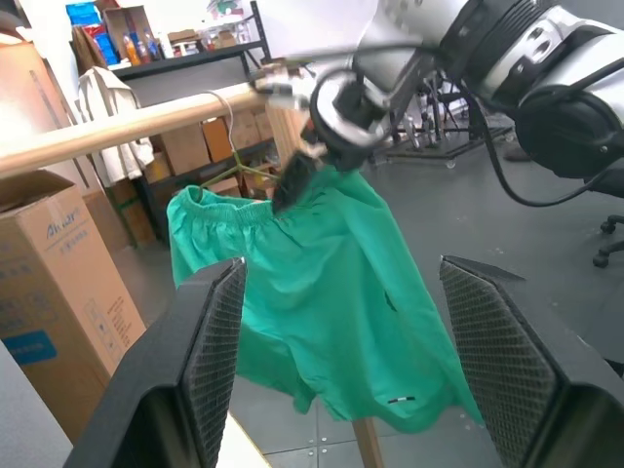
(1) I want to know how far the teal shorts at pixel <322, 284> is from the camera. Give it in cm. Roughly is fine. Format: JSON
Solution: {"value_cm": 38}
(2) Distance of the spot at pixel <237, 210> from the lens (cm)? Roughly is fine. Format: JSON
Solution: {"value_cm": 38}
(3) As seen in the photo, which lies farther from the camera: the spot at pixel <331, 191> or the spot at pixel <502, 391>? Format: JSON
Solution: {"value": "spot at pixel <331, 191>"}
